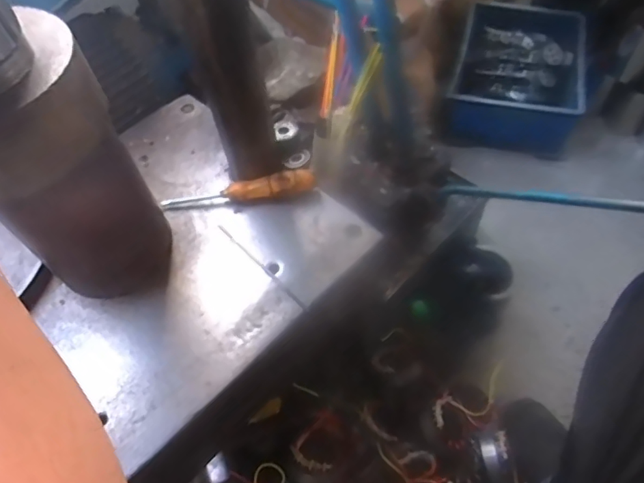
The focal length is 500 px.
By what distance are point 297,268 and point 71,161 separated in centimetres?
25.2

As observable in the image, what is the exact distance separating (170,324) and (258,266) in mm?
113

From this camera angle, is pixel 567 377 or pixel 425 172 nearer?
pixel 425 172

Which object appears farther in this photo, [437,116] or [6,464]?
[437,116]

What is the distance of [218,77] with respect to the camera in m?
0.502

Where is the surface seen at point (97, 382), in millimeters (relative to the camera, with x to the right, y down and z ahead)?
(-221, 139, 494)

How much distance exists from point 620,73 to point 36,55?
1192 millimetres

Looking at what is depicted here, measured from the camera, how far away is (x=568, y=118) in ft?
3.536

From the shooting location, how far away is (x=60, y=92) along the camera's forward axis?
14.64 inches

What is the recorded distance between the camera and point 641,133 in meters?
1.148

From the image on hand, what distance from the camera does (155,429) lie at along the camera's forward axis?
0.472m

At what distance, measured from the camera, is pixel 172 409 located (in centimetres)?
48.4

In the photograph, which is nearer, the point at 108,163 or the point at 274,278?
the point at 108,163

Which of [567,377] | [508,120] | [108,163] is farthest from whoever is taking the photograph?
[508,120]

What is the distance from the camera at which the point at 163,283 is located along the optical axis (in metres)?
0.556

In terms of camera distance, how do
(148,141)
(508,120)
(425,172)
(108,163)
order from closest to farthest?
(108,163)
(148,141)
(425,172)
(508,120)

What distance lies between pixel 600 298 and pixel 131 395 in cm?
85.4

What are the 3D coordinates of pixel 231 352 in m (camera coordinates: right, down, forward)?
(-0.092, 0.114, 0.509)

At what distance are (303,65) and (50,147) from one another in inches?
20.23

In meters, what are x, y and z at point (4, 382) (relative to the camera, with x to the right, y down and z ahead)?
(-0.130, 0.058, 0.207)

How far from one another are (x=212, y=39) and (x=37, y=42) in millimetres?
142

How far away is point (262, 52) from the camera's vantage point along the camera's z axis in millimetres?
952

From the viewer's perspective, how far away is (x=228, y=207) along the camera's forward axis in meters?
0.618
